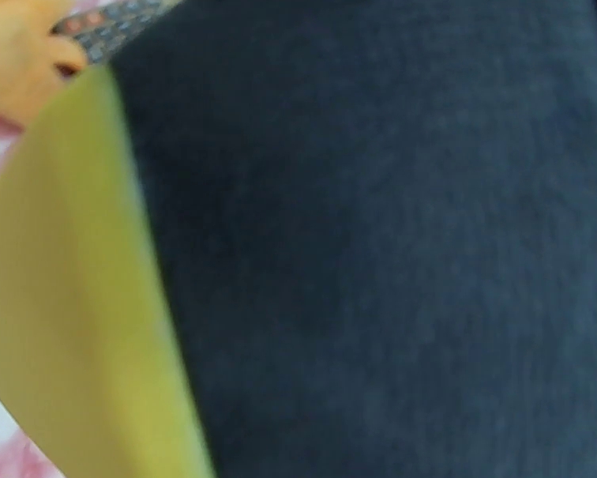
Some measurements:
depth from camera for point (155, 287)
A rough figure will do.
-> 1 inch
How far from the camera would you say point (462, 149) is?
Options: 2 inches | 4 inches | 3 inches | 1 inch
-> 1 inch
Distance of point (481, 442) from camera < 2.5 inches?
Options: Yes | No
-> Yes
